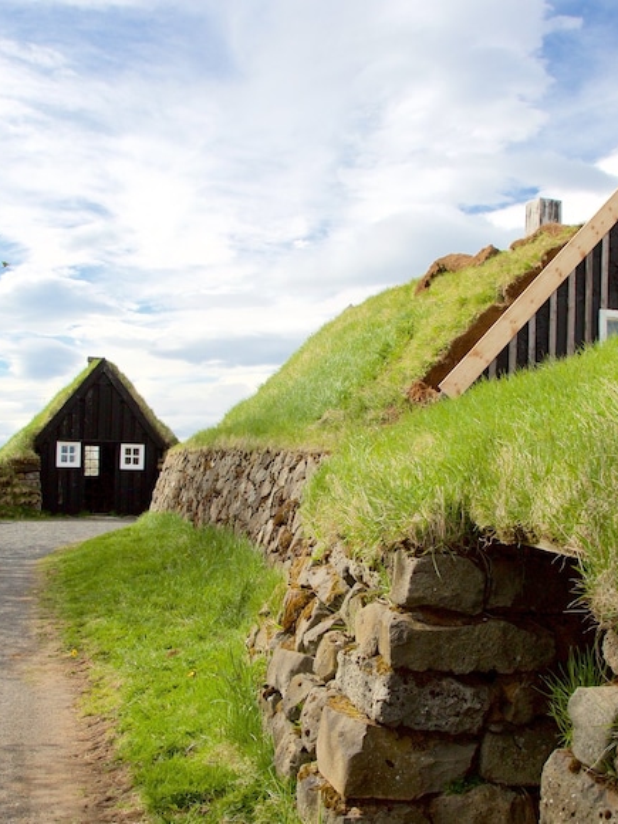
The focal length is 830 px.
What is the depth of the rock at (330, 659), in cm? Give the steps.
Edge pixels: (340, 631), (321, 681)
Real span ≈ 39.1 cm
Span in the image = √((340 - 321)² + (681 - 631)²) = 53 px
Distance from the camera = focal length · real span / span in the image = 830 · 39.1 / 53 = 612.3 cm
